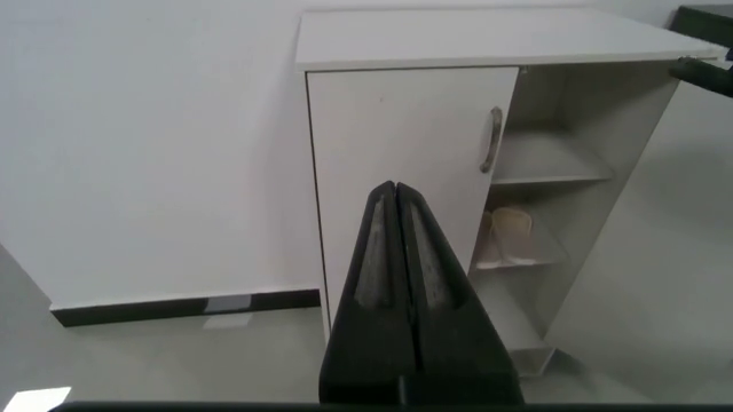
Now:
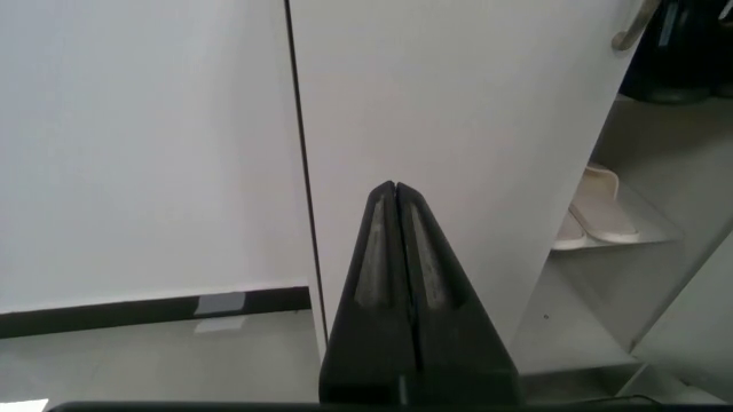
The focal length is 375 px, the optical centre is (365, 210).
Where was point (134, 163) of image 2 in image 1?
[182, 204]
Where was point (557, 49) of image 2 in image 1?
[450, 163]
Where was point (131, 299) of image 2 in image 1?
[171, 302]
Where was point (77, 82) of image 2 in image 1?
[147, 154]
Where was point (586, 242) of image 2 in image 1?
[501, 263]
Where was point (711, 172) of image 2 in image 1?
[580, 217]
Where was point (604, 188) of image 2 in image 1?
[520, 222]
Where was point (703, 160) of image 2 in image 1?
[577, 208]
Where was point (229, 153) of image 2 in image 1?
[250, 197]
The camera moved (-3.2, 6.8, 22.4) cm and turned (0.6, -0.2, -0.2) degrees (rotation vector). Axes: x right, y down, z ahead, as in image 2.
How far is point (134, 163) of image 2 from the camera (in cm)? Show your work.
Match in image 1: (182, 204)
Lens distortion: small
With the camera's turn undone = (182, 204) rotated by (-0.6, 0.2, 0.2) degrees = (184, 207)
Disparity in x = 184 - 134 = 50 px
Pixels from centre = 184 - 365 = -181 px
Depth = (focal length * move right - pixels from centre * move ahead) / disparity = (375 * (-3.2) - (-181) * 22.4) / 50 = (-1200 - (-4054.4)) / 50 = 2854.4 / 50 = 57.1 cm
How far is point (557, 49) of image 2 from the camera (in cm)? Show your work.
Match in image 1: (450, 163)
Lens distortion: small
With the camera's turn undone = (450, 163) rotated by (-0.6, 0.2, 0.2) degrees = (451, 167)
Disparity in y = 167 - 49 = 118 px
Pixels from centre = 167 - 210 = -43 px
Depth = (focal length * move down - pixels from centre * move ahead) / disparity = (375 * 6.8 - (-43) * 22.4) / 118 = (2550 - (-963.2)) / 118 = 3513.2 / 118 = 29.8 cm
